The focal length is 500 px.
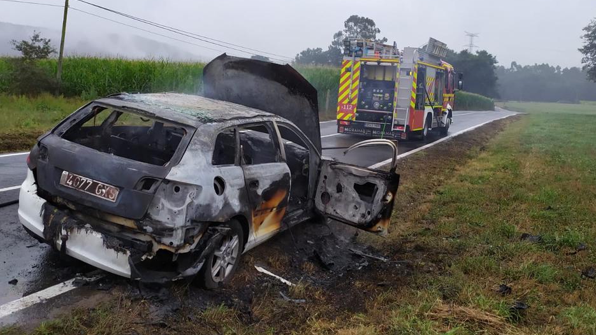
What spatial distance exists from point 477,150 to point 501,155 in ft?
4.91

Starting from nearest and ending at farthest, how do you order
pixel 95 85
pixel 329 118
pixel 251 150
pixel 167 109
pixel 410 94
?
pixel 167 109 < pixel 251 150 < pixel 410 94 < pixel 95 85 < pixel 329 118

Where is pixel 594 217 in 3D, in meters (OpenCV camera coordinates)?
(4.18, 0.70, 7.00)

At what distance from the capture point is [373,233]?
606 cm

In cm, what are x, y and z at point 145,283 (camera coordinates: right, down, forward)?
(-122, 92, 399)

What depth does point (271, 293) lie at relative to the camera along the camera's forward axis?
4.38 meters

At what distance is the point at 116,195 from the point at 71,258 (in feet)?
3.95

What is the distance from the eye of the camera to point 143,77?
19.1 metres

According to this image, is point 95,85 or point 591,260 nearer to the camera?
point 591,260

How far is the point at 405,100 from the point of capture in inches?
598

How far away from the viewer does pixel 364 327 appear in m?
3.74

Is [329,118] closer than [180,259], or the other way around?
[180,259]

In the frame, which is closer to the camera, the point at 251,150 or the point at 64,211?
the point at 64,211

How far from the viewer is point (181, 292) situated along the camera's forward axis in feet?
13.2

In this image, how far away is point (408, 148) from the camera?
14523 mm

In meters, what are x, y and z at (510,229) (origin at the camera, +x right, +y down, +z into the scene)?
(2.72, 0.79, 6.35)

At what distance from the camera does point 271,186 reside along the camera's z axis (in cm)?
459

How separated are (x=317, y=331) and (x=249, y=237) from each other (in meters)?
1.08

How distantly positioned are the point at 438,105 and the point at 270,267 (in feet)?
48.0

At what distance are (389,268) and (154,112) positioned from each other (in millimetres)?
2890

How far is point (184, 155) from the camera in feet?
12.4

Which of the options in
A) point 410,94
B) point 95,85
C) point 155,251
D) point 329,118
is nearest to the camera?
point 155,251

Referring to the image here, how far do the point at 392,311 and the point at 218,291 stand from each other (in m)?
1.45
